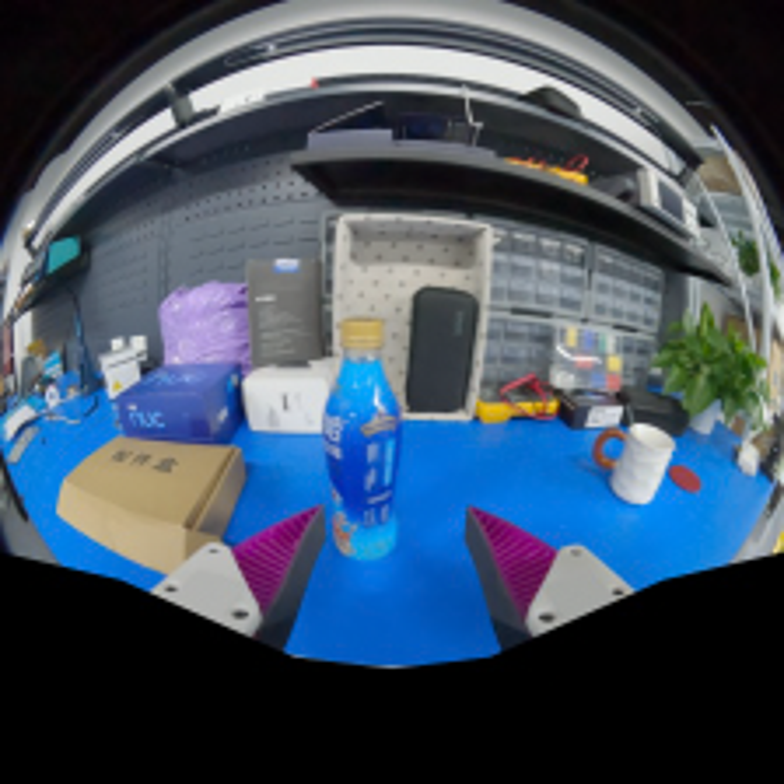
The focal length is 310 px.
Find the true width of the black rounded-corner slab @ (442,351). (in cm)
Around 10.0 cm

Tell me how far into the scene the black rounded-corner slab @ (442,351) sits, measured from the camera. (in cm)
Around 50.2 cm

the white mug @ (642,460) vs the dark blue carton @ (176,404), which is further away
The dark blue carton

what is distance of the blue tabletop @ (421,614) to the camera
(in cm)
Around 20.1 cm

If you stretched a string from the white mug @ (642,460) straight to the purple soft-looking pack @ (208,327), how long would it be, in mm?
Around 749 mm

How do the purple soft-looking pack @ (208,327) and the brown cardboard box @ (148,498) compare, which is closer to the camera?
The brown cardboard box

